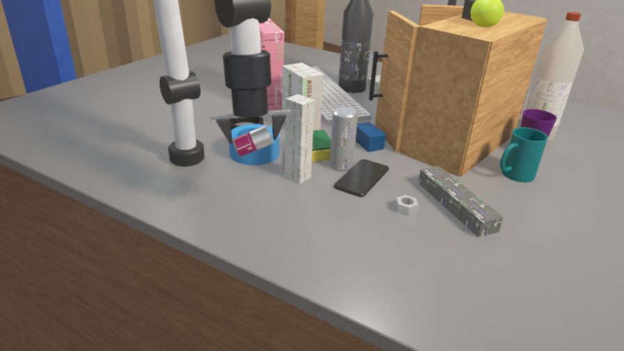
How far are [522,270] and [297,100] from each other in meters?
0.503

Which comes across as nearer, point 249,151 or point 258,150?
point 249,151

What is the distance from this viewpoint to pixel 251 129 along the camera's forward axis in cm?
111.7

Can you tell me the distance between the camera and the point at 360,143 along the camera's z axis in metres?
1.163

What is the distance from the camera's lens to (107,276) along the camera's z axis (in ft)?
6.445

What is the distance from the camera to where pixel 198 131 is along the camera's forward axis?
1197mm

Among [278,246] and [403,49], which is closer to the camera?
[278,246]

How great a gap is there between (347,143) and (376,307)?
16.05 inches

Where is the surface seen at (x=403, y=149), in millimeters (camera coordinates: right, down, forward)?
(217, -62, 1127)

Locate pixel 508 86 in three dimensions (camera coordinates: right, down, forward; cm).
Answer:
(44.1, -20.0, 107.1)

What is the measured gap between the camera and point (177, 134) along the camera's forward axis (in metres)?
1.017

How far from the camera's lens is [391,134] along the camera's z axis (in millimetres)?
1158

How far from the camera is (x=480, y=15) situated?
979 mm

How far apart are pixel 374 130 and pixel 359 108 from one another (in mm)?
193

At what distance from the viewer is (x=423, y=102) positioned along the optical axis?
1.047 metres

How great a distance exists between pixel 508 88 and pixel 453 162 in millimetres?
214

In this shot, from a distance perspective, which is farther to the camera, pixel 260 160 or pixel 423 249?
pixel 260 160

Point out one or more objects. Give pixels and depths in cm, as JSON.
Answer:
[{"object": "bottle", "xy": [557, 69], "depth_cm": 114.6}, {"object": "can", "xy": [343, 138], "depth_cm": 100.9}, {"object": "box", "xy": [460, 201], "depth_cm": 90.2}, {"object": "battery", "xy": [253, 141], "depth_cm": 78.5}]
